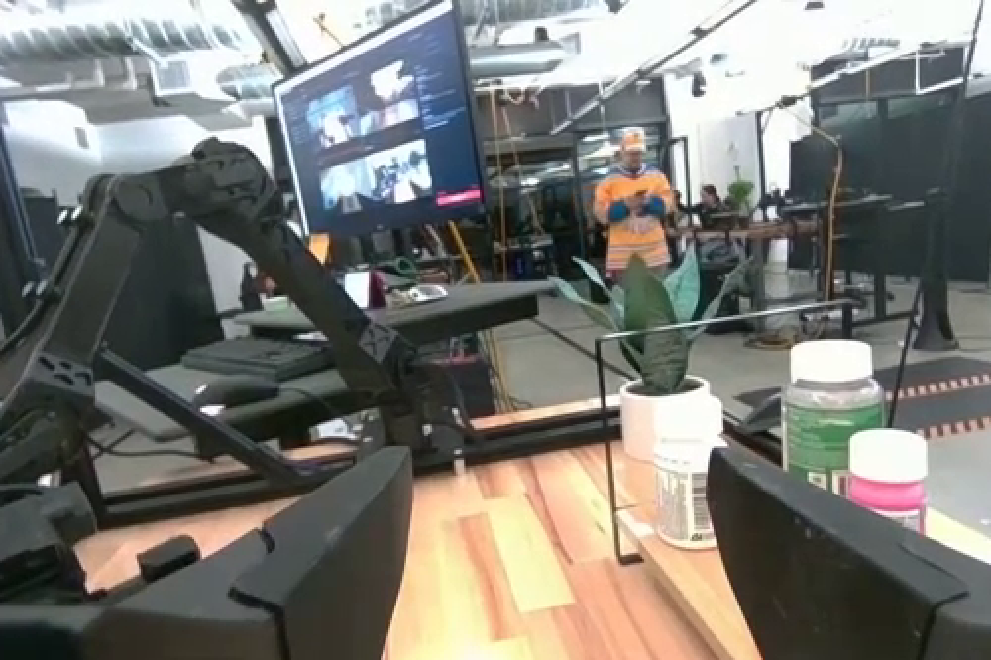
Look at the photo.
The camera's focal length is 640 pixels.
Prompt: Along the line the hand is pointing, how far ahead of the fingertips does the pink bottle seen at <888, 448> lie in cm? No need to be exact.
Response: about 21 cm

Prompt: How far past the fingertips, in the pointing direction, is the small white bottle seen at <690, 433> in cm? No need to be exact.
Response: about 27 cm

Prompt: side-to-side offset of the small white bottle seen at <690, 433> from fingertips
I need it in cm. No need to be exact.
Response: 11 cm right

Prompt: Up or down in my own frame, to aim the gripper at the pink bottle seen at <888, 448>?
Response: down

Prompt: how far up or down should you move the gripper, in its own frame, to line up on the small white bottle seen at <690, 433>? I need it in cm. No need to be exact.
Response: 13 cm down

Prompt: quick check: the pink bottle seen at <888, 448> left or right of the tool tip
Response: right

